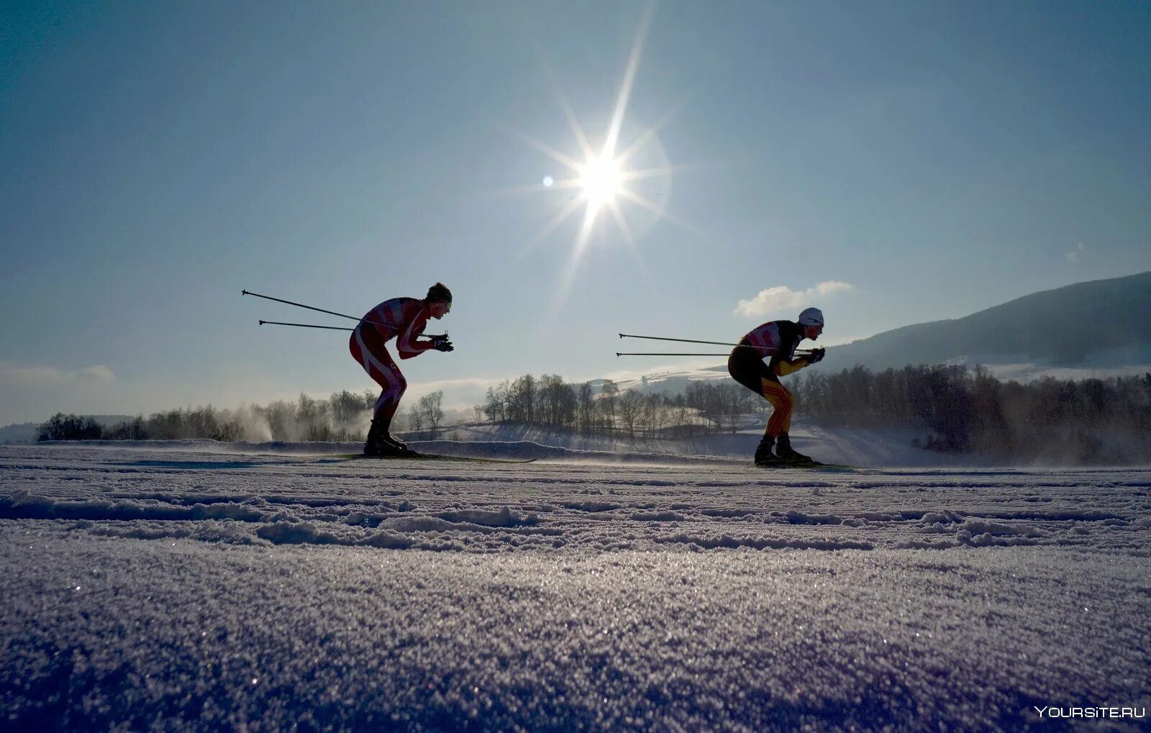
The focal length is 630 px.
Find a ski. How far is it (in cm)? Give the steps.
Pixel: (437, 458)
Endpoints: (337, 456), (534, 460)
Size in the image = sqrt((534 - 337)^2 + (460 - 456)^2) = 197 px
True size ≈ 153.7 cm
Distance = focal length * true size / size in the image = 630 * 153.7 / 197 = 491.5 cm
